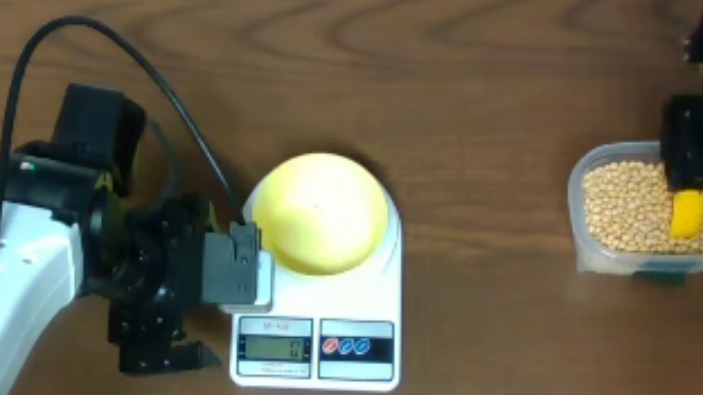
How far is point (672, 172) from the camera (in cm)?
78.0
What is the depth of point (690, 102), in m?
0.790
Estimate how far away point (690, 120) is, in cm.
78.7
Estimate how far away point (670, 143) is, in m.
0.784
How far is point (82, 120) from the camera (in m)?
0.671
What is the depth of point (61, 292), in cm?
58.9
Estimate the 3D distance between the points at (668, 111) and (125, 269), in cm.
43.3
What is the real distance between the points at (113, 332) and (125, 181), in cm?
12.7
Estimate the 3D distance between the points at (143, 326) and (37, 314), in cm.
19.6
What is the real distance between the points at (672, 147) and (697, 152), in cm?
1.9
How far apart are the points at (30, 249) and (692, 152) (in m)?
0.515
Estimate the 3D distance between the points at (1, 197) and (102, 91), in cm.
12.5
